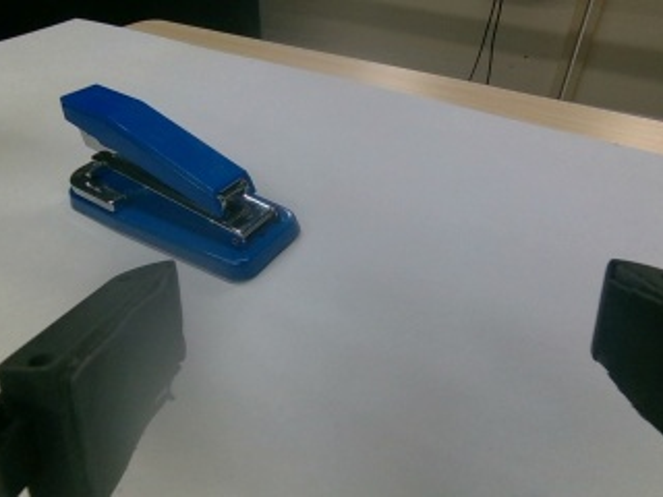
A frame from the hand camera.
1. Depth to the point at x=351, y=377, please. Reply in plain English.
The point at x=351, y=377 sits 17.1 cm from the camera.
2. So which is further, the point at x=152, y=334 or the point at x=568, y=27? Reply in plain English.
Between the point at x=152, y=334 and the point at x=568, y=27, the more distant from the lens is the point at x=568, y=27.
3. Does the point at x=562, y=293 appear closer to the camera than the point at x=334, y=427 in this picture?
No.
